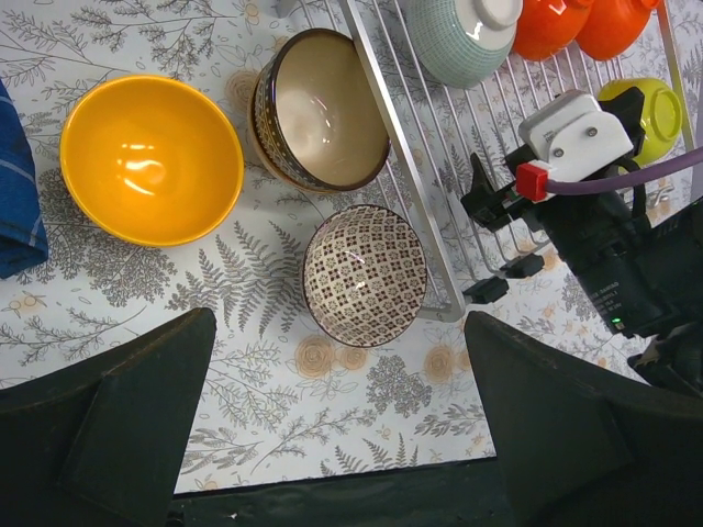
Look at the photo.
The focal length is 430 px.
the dish rack @ (437, 123) fingertip range:
361 millimeters.
lateral move to align with the beige bowl @ (321, 129):
Left by 18 millimeters.
end effector to the orange-yellow bowl @ (152, 159) axial:
175 millimeters.
the beige bowl @ (321, 129) approach depth from the jaw tips:
228 millimeters.
the orange-yellow bowl @ (152, 159) left-right relation to gripper:
Left.
